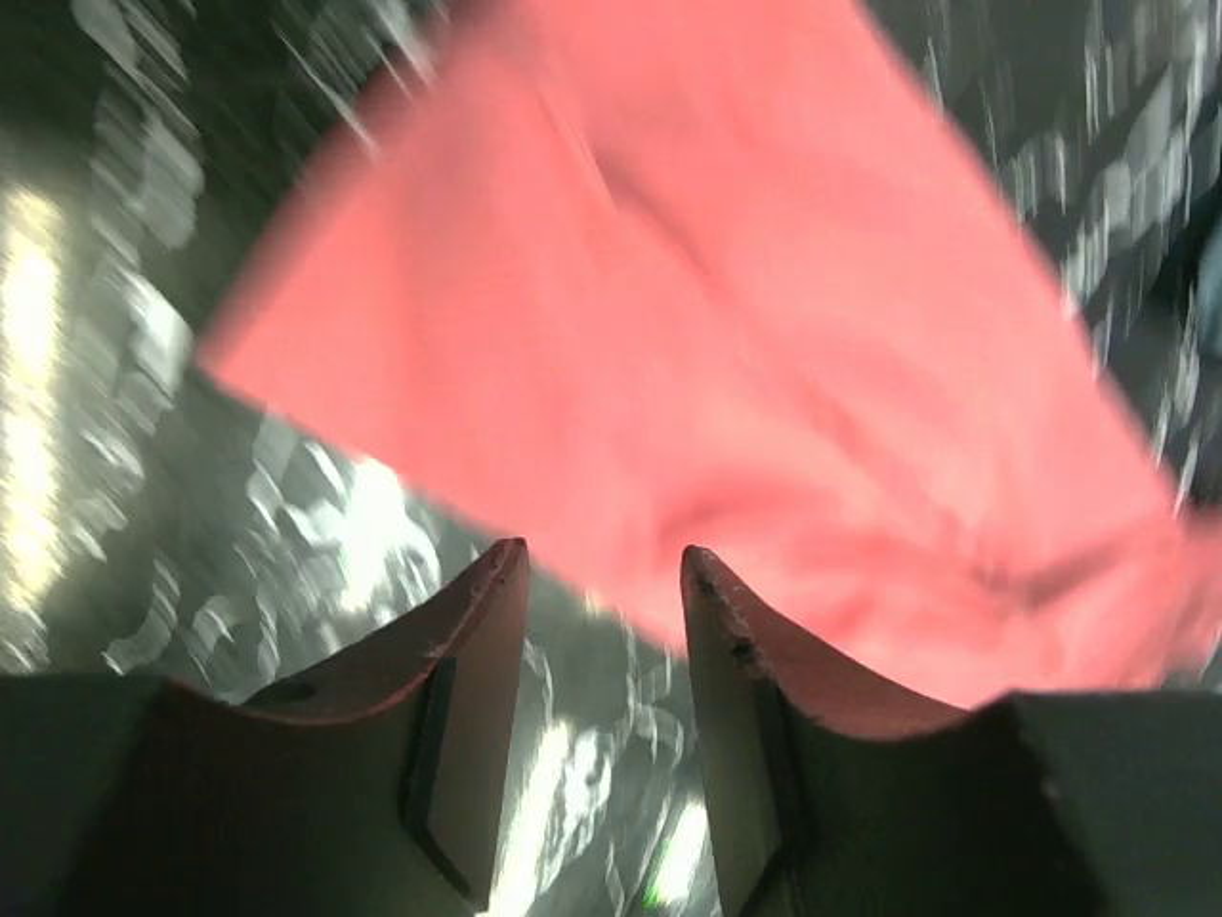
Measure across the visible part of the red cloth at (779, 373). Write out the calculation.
Actual size ≈ 22.9 cm
Opposite edges: (634, 622), (934, 110)
Size in the image = √((934 - 634)² + (622 - 110)²) = 593 px
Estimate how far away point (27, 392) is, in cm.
20.6
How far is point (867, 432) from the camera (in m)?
0.318
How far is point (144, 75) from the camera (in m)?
0.189
